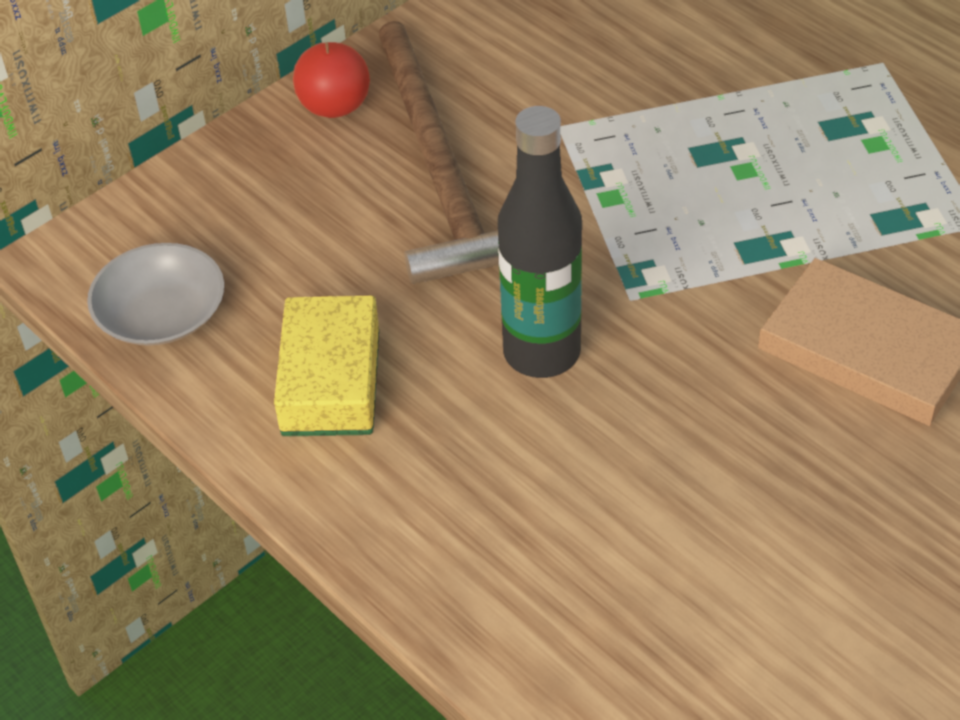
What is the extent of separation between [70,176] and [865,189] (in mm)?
756

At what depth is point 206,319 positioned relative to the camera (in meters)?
1.337

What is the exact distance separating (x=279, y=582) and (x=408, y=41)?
3.137 ft

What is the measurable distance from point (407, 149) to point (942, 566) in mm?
576

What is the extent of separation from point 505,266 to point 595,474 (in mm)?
163

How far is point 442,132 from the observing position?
1.467m

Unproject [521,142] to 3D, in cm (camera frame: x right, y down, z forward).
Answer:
(2.8, -14.5, 116.4)

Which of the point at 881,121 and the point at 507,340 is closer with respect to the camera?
the point at 507,340

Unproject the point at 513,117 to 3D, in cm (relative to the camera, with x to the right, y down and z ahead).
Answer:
(2.9, -21.0, 151.0)

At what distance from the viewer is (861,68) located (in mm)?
1534

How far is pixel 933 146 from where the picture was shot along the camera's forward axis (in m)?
1.466

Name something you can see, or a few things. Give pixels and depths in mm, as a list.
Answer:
- box [867,340]: 1300 mm
- bottle [540,254]: 1217 mm

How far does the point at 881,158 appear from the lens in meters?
1.459

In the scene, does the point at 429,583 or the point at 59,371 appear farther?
the point at 59,371

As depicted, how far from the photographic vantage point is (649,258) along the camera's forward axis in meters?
1.395

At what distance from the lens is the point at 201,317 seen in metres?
1.360

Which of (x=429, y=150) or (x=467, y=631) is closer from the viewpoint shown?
(x=467, y=631)

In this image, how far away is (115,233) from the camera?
4.712 ft
